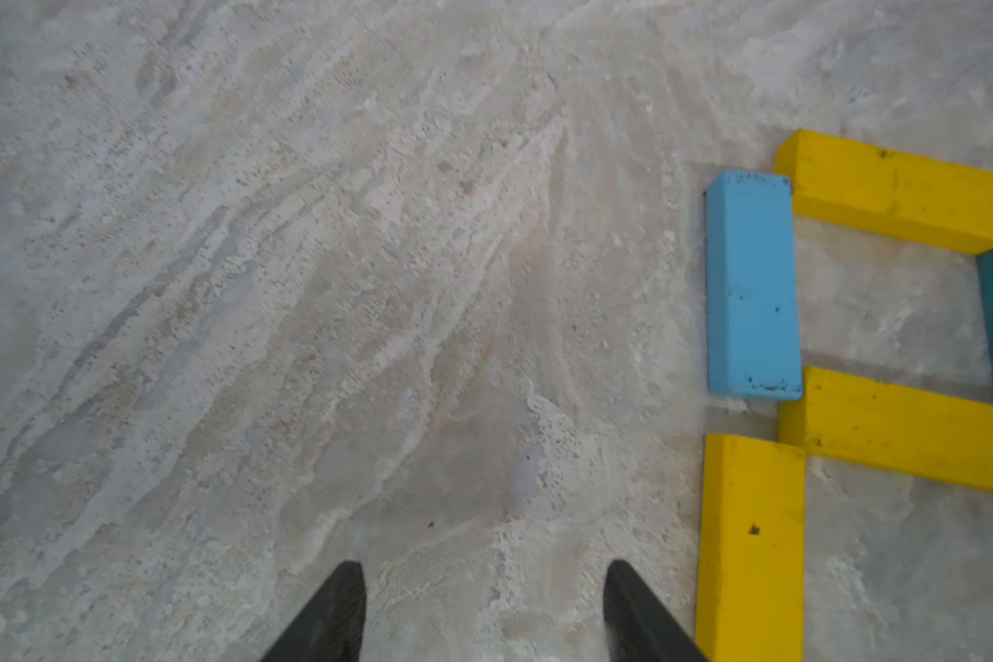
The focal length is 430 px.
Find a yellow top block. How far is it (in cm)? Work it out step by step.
Pixel: (860, 420)
Edges: (910, 473), (927, 391)
Span in the image = sqrt((927 - 910)^2 + (473 - 391)^2) = 84 px
Actual span: about 3.0 cm
Depth = focal length * actual span / span in the image = 430 * 3.0 / 84 = 15.4 cm
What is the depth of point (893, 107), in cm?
20.5
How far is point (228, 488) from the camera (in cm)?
16.2
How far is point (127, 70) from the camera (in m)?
0.196
